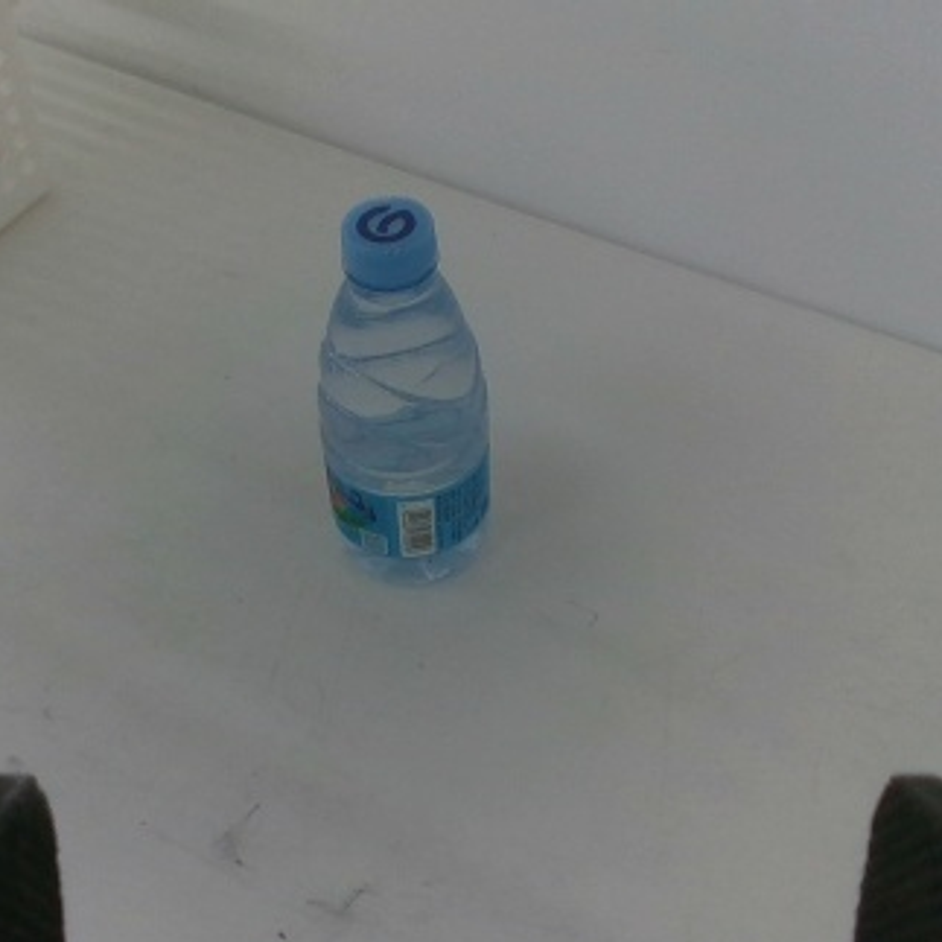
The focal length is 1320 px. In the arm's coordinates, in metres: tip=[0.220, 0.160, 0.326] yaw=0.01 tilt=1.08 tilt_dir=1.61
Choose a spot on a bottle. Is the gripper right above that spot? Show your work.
Bottle: at (403, 395)
Spot straight below the gripper: below the picture
Gap right in the picture ~ -0.013 m
Gap up in the picture ~ 0.282 m
Picture right, in the arm's axes = (cos(yaw), sin(yaw)) = (cos(0.01), sin(0.01)) = (1.000, 0.010)
Picture up, in the arm's axes = (-sin(yaw), cos(yaw)) = (-0.010, 1.000)
Move = gap right * picture right + gap up * picture up = -0.013 * (1.000, 0.010) + 0.282 * (-0.010, 1.000) = (-0.016, 0.282) m
Goal = tip + move = (0.220, 0.160) + (-0.016, 0.282) = (0.204, 0.442) m
Length of the move = sqrt((-0.016)**2 + 0.282**2) = 0.282 m
Lined up (within 0.02 m)? 0.282 >= 0.02, so no
